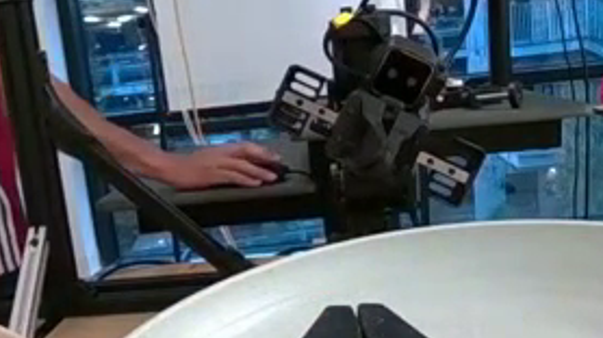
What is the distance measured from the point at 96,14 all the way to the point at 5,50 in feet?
10.700

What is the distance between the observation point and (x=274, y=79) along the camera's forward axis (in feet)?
11.708

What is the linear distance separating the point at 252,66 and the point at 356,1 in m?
0.599

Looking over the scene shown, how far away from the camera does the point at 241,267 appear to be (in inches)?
31.25

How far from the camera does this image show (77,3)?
3.858 metres

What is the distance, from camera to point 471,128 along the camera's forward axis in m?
1.078

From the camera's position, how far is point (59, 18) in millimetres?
3877

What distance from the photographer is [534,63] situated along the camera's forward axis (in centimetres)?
365.7

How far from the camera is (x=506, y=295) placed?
21.3cm

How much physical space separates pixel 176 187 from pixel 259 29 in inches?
98.65

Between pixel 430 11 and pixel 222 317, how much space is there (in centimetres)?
138.5

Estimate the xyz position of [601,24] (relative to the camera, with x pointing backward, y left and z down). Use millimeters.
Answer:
(-3587, -1505, -718)

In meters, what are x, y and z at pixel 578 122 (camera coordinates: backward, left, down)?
(-1.102, -0.428, -0.071)

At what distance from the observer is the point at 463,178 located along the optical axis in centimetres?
61.3

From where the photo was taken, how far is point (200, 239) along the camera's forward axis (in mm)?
798

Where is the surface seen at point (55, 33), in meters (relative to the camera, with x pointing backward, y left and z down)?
(-3.855, 1.339, -0.732)
